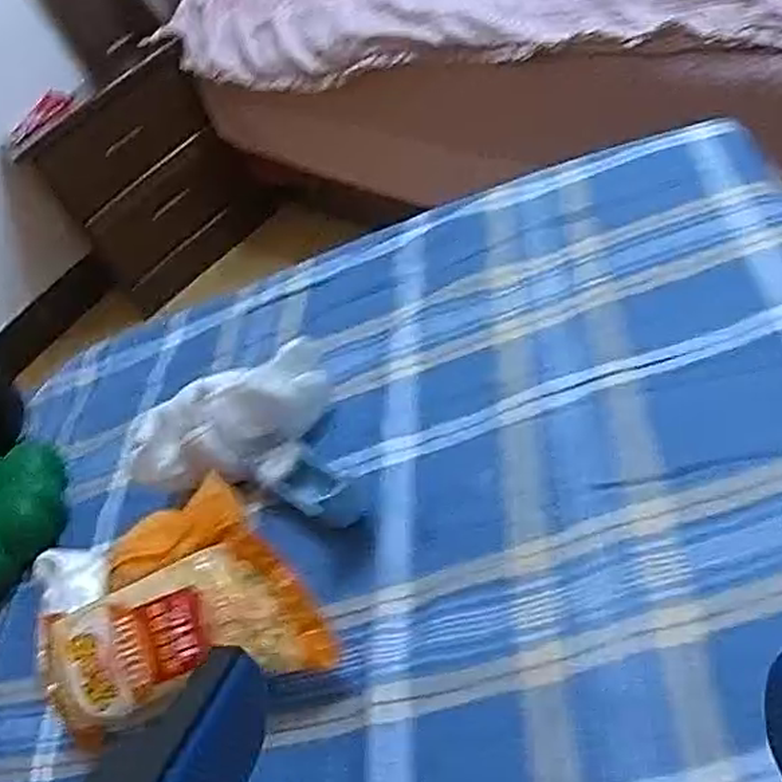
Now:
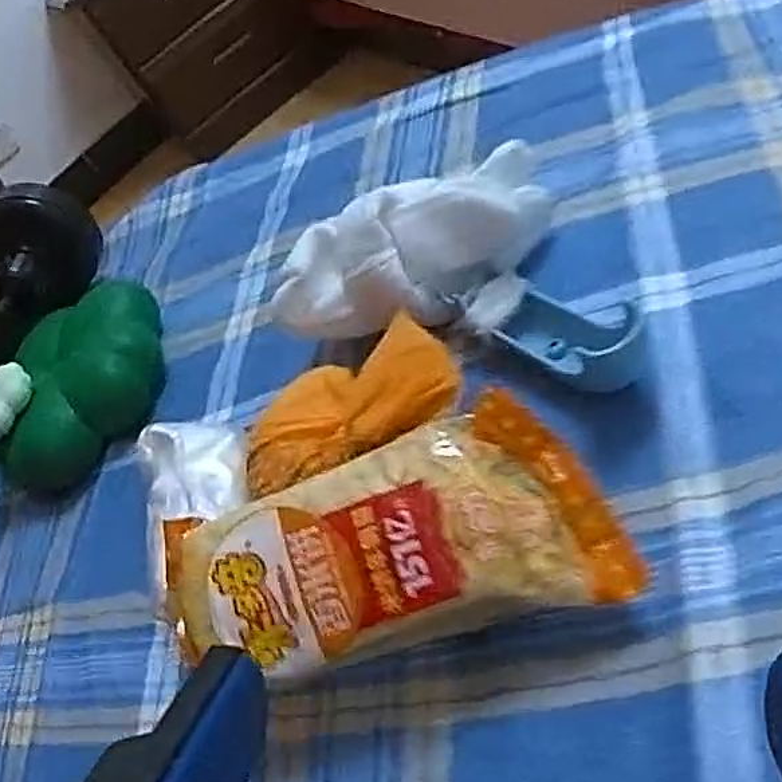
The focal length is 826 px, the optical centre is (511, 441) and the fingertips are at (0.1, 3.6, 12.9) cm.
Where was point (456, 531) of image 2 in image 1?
[211, 619]
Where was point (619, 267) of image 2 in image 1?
[373, 432]
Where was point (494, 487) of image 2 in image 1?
[241, 590]
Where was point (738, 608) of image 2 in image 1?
[406, 674]
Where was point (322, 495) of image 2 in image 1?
[134, 595]
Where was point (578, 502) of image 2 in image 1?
[294, 600]
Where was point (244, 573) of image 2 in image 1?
[86, 647]
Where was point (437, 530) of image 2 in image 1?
[199, 618]
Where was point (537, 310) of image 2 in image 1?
[306, 468]
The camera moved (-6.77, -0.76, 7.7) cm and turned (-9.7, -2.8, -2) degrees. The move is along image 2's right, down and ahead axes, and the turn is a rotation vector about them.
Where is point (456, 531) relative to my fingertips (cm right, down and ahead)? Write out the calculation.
Match in image 1: (211, 619)
Lens distortion: too large to triangulate
Estimated depth ≈ 16.2 cm
Right of the camera = (x - centre x) × depth / focal length = (456 - 511) × 16.2 / 826 = -1.1 cm
Down from the camera = (y - centre y) × depth / focal length = (531 - 441) × 16.2 / 826 = 1.8 cm
Offset = (right, down, depth) - fingertips = (-1.1, 1.8, 16.2) - (0.1, 3.6, 12.9) = (-1.2, -1.8, 3.3) cm
Is that point where the fingertips would close? no
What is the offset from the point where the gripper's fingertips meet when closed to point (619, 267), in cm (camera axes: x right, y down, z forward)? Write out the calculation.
Match in image 1: (373, 432)
Lens distortion: small
Corrected for the turn = (373, 432) rotated by (9.7, 2.8, 2) degrees = (415, 287)
Parallax in x = 415 - 619 = -204 px
Pixels from centre = 415 - 511 = -96 px
Depth = (focal length × move right - pixels from centre × move ahead) / parallax = (826 × (-6.77) - (-96) × 7.7) / (-204) = (-5592.02 - (-739.2)) / (-204) = -4852.82 / (-204) = 23.8 cm
Right of the camera = (x - centre x) × depth / focal length = (619 - 511) × 23.8 / 826 = 3.1 cm
Down from the camera = (y - centre y) × depth / focal length = (267 - 441) × 23.8 / 826 = -5.0 cm
Offset = (right, down, depth) - fingertips = (3.1, -5.0, 23.8) - (0.1, 3.6, 12.9) = (3.0, -8.6, 10.9) cm
Is that point where the fingertips would close? no
